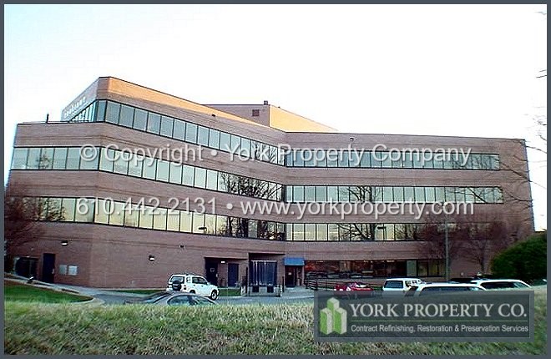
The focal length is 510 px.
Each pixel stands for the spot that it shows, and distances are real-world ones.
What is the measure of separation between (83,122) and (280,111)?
28313 millimetres

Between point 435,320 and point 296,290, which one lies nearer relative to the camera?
point 435,320

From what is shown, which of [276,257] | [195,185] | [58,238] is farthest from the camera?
[276,257]

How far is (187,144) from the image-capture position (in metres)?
39.2

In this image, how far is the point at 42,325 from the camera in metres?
11.0

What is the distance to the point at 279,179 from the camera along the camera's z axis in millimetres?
46594

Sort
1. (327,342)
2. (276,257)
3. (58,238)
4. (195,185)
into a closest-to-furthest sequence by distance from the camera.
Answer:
1. (327,342)
2. (58,238)
3. (195,185)
4. (276,257)

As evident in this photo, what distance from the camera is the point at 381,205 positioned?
47656 mm

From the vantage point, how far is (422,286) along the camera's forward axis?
765 inches

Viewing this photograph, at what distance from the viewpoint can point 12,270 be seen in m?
31.0

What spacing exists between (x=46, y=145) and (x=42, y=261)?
769cm

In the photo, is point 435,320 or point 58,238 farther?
point 58,238

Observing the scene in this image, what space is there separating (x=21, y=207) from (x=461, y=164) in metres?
37.5

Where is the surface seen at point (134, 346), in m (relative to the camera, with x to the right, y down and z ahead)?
(-2.99, 3.56, 10.88)

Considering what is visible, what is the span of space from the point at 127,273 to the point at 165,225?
15.1 feet

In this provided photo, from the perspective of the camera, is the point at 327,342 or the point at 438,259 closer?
the point at 327,342

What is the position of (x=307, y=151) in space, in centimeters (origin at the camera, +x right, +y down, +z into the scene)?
(305, -265, 4850)

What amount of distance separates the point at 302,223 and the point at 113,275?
19.4 metres

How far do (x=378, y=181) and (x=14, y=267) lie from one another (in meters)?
30.7

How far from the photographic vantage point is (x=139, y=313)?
11766 millimetres

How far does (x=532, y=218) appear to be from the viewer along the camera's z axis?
4553 cm

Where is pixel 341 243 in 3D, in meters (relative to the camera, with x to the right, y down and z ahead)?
(6.09, 5.86, 46.91)

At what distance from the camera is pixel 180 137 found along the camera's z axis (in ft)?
128
